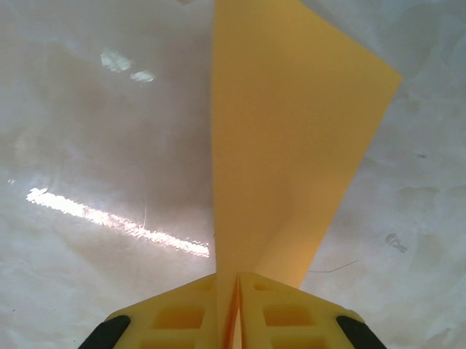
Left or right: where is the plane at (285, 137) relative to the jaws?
right
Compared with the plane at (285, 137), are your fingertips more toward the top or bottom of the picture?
bottom
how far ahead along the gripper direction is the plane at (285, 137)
4 centimetres
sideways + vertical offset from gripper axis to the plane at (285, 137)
right: 2 centimetres, then up: 4 centimetres
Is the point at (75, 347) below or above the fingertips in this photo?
below
